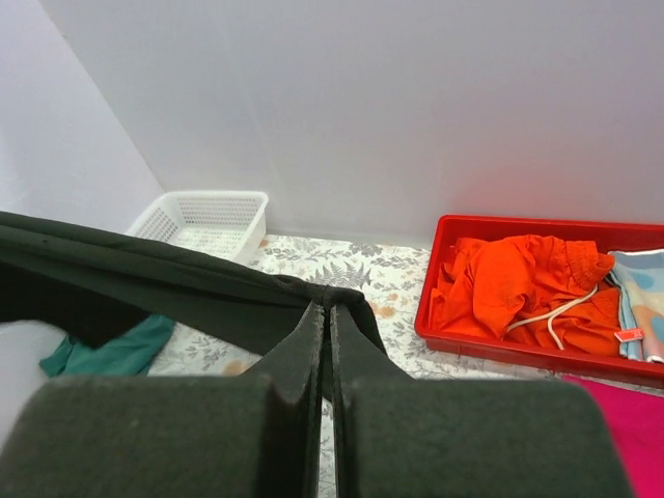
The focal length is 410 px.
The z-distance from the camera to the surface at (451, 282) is 771 millimetres.
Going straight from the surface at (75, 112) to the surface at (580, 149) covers 1006 millimetres.
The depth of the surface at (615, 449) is 31 millimetres.
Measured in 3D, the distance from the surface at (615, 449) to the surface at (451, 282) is 769 millimetres.
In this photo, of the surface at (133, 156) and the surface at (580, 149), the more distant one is the surface at (133, 156).
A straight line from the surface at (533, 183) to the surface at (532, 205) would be 52 millimetres long.
